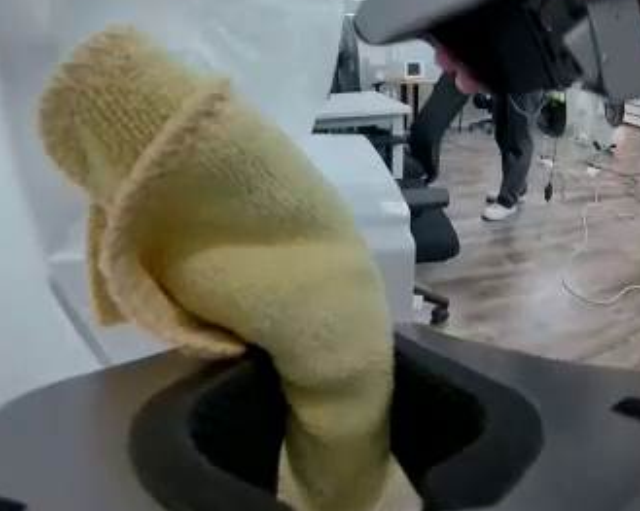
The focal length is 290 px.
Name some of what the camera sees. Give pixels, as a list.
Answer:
- yellow cloth (236,255)

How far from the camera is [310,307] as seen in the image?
0.220 ft

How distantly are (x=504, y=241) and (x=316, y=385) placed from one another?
1.676m

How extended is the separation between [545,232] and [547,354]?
841 millimetres

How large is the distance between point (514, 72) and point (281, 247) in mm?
192

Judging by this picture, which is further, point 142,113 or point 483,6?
point 483,6

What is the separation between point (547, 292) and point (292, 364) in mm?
1458

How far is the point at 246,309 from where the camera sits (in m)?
0.065

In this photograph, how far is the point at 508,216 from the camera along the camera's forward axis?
160.2 cm

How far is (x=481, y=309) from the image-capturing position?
3.738 ft

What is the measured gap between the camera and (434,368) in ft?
0.229

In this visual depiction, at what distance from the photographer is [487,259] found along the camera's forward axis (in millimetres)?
1353

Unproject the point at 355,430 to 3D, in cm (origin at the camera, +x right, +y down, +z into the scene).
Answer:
(0.9, 4.9, 7.9)

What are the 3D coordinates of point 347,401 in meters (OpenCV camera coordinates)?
(0.007, 0.038, 0.076)

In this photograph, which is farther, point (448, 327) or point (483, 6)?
point (448, 327)

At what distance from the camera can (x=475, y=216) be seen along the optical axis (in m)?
1.654

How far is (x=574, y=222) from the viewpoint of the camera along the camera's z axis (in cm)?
144.6
